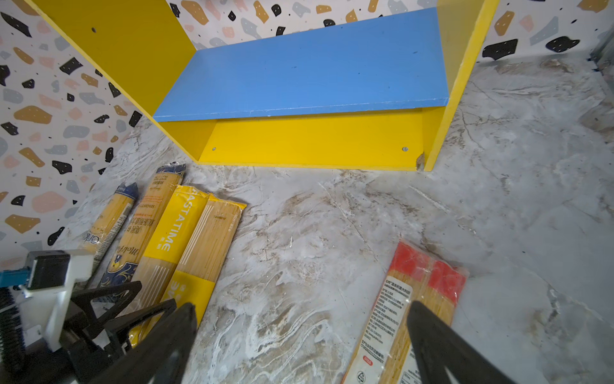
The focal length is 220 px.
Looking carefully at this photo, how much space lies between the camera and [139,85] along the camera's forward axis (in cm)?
38.6

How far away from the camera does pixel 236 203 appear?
0.42 metres

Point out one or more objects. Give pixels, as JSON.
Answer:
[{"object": "red packet", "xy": [415, 295]}]

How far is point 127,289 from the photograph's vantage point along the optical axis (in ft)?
1.09

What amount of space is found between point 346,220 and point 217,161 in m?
0.33

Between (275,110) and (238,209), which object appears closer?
(275,110)

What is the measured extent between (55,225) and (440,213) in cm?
92.5

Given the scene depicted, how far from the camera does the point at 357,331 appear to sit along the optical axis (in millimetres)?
289

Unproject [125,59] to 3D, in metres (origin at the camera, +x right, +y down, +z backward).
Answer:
(-0.297, -0.206, -0.361)

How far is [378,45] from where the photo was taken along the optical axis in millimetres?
333

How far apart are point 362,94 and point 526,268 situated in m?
0.30

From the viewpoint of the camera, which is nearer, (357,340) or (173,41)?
(357,340)

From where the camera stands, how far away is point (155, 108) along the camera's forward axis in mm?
415

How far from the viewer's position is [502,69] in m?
0.43

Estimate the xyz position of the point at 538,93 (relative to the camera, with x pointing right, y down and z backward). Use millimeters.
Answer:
(422, -161, -384)

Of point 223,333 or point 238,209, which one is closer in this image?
point 223,333

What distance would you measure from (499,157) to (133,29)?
646mm

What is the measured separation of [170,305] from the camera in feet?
0.96
